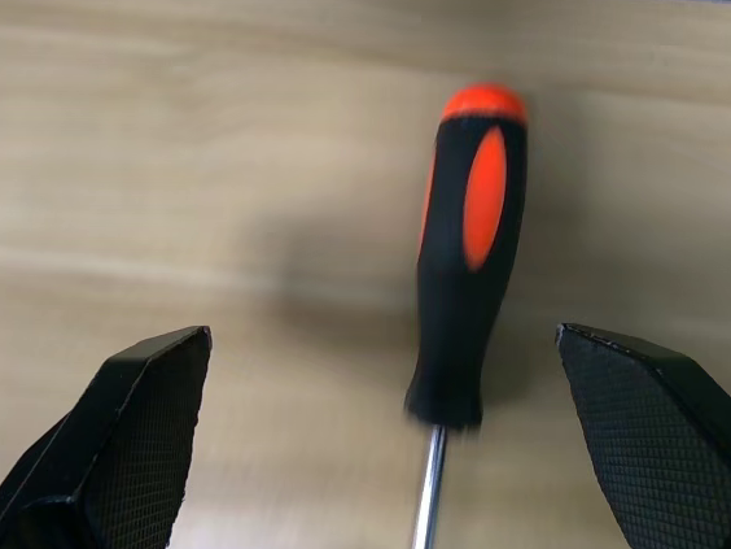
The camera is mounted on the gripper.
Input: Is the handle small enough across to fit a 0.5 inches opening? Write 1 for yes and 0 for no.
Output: 0
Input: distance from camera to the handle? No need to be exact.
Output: 5 inches.
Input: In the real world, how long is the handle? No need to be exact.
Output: 3 inches.
